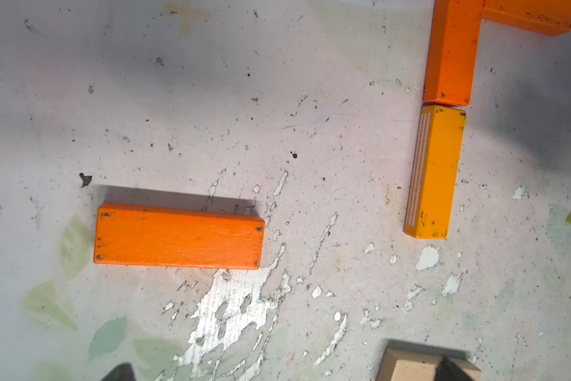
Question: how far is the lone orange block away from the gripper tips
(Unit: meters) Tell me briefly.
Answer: The gap between the jaw tips and the lone orange block is about 0.106 m.

